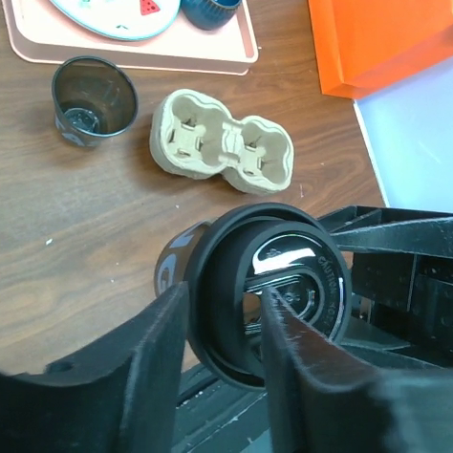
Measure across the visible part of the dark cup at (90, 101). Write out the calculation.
True span ≈ 9.0 cm
Edge pixels: (53, 101), (137, 101)
Span in pixels = 137 − 53 = 84 px
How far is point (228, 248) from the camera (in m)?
0.160
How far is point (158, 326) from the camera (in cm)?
9.6
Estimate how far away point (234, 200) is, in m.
0.594
